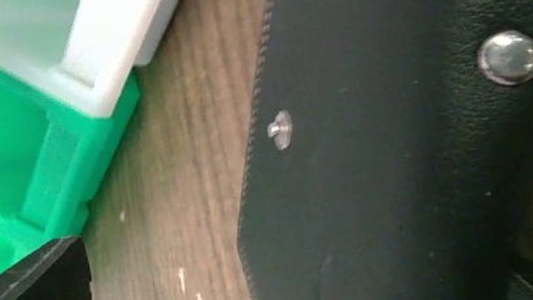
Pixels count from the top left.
how much sideways and how much vertical for the gripper to target the silver snap near (511, 55)
Use mm. 30 right, 47 up
Estimate the camera's range to the silver snap near (511, 55). Use mm. Digits only. 64
